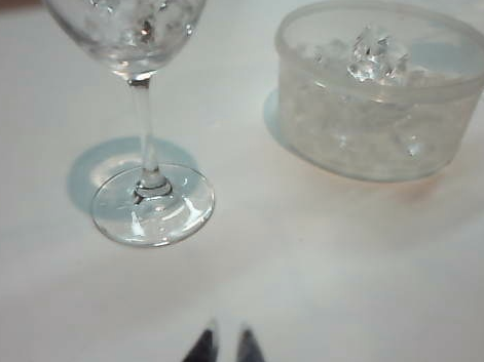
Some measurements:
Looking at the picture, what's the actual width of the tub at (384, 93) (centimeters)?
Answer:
Approximately 13.9 cm.
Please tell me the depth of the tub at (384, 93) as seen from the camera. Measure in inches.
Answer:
11.0 in from the camera.
